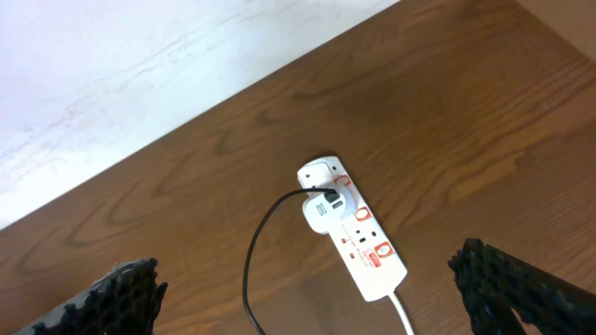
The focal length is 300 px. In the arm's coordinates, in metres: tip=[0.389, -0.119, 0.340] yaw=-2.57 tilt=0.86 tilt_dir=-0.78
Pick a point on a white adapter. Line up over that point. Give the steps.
White adapter: at (338, 213)
Spot straight below the gripper: (359, 292)
Gap right in the picture ~ -0.017 m
Gap up in the picture ~ 0.094 m
Picture right, in the arm's axes = (cos(yaw), sin(yaw)) = (cos(-2.57), sin(-2.57)) = (-0.841, -0.541)
Picture up, in the arm's axes = (-sin(yaw), cos(yaw)) = (0.541, -0.841)
Move = gap right * picture right + gap up * picture up = -0.017 * (-0.841, -0.541) + 0.094 * (0.541, -0.841) = (0.065, -0.070) m
Target = tip + move = (0.389, -0.119) + (0.065, -0.070) = (0.454, -0.189) m
Distance to move = sqrt(0.065**2 + (-0.070)**2) = 0.096 m
Lined up before the move (within 0.02 m)? 0.096 >= 0.02, so no
